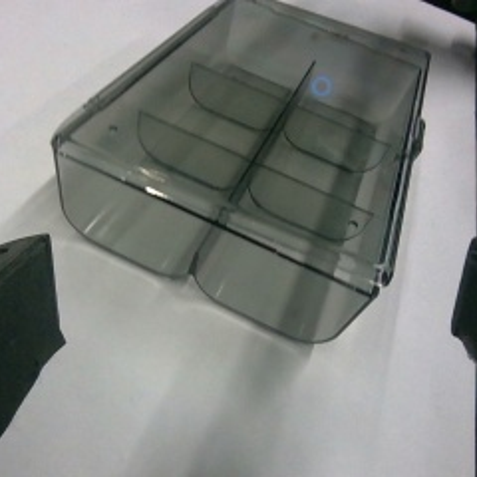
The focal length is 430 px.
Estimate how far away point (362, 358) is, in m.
0.18
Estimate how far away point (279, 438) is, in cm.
14.9
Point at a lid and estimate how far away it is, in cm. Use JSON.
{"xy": [237, 154], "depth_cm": 23.9}
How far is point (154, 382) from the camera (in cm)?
15.3
